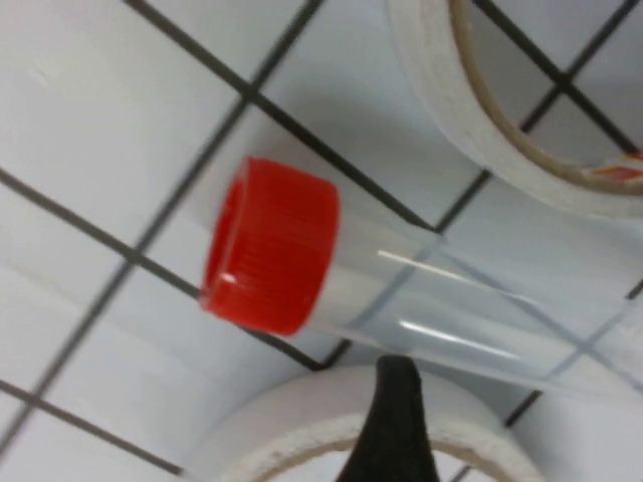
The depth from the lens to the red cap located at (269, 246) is nine centimetres.
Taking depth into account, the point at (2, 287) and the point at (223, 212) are four centimetres apart.
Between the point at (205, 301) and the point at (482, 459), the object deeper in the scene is the point at (482, 459).
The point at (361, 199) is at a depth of twelve centimetres.
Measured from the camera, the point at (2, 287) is twelve centimetres away.
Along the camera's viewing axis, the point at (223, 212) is eleven centimetres out.
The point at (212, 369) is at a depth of thirteen centimetres.
